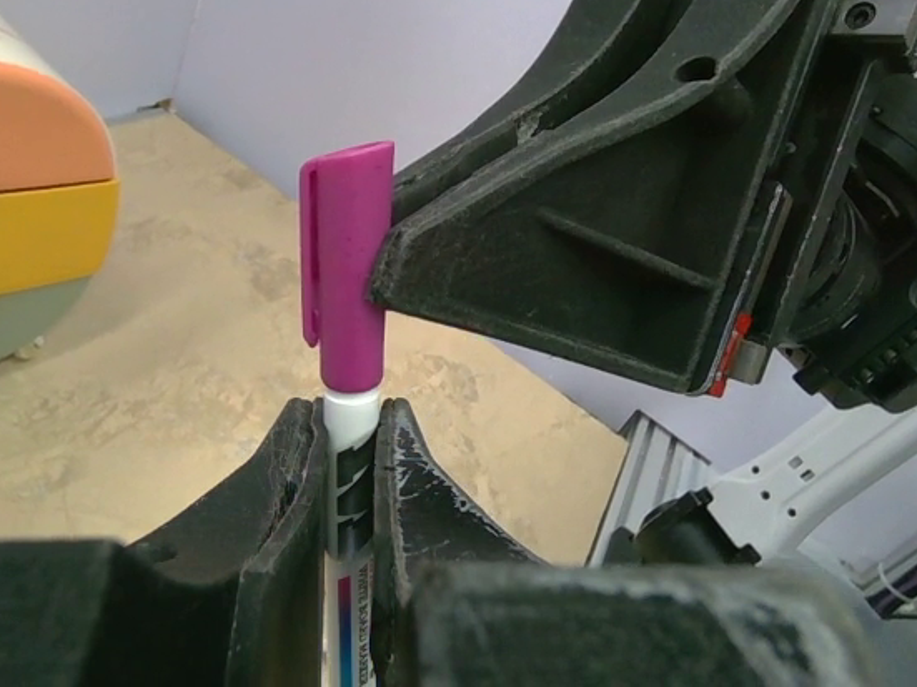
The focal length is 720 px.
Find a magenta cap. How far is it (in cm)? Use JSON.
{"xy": [346, 178], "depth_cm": 11.0}
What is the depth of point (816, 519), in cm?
47.5
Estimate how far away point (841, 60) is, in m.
0.158
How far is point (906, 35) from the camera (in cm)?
14.6
